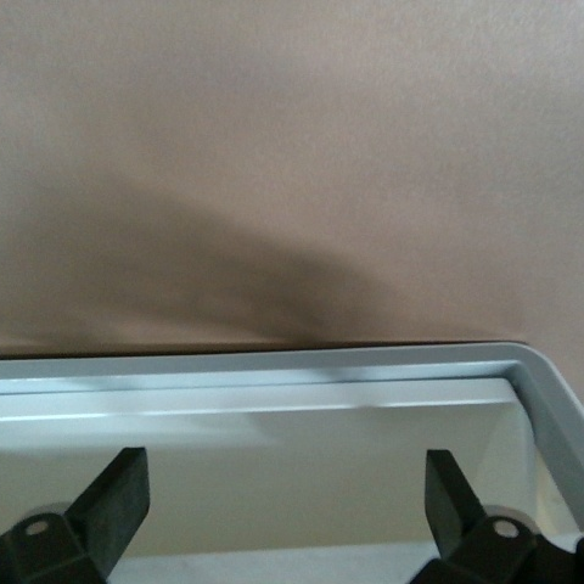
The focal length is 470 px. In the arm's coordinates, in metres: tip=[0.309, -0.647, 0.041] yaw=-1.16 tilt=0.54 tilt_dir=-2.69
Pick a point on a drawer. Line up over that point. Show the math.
Drawer: pixel (288, 402)
Going straight down, the gripper lands at: (288, 416)
Offset right in the image ≈ 0.001 m
Offset up in the image ≈ 0.005 m
Image right, in the arm's axes = (cos(yaw), sin(yaw)) = (cos(-1.16), sin(-1.16)) = (0.399, -0.917)
Image up, in the arm's axes = (-sin(yaw), cos(yaw)) = (0.917, 0.399)
Move = offset right × image right + offset up × image up = 0.001 × (0.399, -0.917) + 0.005 × (0.917, 0.399) = (0.005, 0.001) m
Target = tip + move = (0.309, -0.647) + (0.005, 0.001) = (0.314, -0.646) m
Distance to move = √(0.005² + 0.001²) = 0.005 m
Lined up before moving (within 0.02 m)? 0.005 < 0.02, so yes
